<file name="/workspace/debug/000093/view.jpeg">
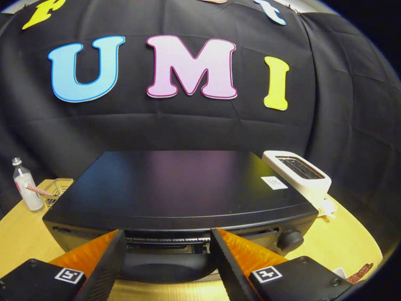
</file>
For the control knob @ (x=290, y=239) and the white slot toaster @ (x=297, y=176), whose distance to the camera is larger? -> The white slot toaster.
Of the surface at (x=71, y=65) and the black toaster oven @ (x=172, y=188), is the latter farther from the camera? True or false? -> False.
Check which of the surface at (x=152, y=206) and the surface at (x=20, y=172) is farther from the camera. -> The surface at (x=20, y=172).
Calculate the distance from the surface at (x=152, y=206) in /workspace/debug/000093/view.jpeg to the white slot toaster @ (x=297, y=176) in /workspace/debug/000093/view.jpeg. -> 31.3 centimeters.
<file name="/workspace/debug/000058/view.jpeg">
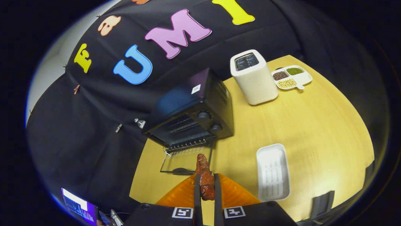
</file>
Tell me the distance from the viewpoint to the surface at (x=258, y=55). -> 37.8 centimeters.
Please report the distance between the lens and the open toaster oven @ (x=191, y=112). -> 33.3 centimeters.
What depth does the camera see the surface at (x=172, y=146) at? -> 52.6 centimeters.
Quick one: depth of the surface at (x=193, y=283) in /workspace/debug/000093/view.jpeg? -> 20.1 centimeters.
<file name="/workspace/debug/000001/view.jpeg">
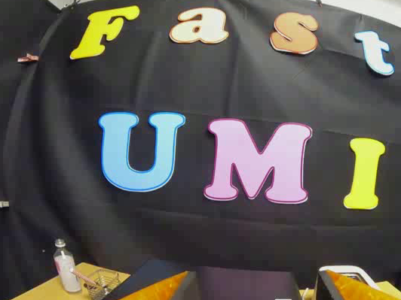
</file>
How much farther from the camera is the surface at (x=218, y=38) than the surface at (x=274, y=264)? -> 13.8 centimeters.
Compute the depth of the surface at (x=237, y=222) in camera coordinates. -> 77.2 centimeters.
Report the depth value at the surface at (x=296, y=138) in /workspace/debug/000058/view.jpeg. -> 25.2 centimeters.
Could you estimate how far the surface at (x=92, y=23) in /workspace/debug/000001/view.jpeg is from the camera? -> 95.5 centimeters.
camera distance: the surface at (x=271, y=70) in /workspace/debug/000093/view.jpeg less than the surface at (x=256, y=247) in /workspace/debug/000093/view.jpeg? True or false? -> False.
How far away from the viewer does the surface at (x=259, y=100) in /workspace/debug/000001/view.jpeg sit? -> 82.1 centimeters.
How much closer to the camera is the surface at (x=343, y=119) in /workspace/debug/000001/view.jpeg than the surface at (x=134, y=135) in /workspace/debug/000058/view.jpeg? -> 31.4 centimeters.
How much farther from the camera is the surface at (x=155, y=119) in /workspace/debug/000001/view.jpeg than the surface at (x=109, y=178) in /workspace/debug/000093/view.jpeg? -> 64.6 centimeters.
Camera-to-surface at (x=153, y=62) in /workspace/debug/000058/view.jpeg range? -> 74.3 centimeters.
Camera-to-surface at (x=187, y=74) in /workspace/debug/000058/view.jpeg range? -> 80.0 centimeters.
